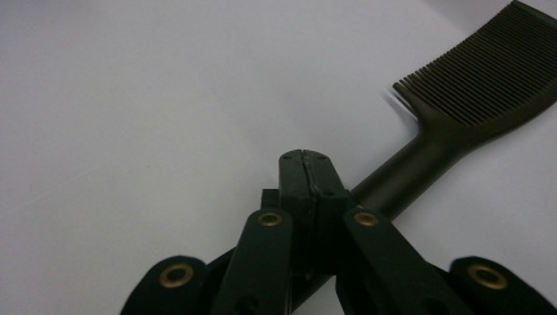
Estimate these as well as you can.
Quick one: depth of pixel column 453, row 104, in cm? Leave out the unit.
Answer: 12.2
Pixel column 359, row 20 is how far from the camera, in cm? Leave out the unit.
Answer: 16.5
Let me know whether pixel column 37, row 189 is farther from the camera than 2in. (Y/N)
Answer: Y
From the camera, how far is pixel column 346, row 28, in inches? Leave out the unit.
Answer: 6.4
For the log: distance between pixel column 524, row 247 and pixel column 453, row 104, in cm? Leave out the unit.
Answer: 6.5
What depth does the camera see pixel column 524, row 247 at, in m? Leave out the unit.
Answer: 0.115
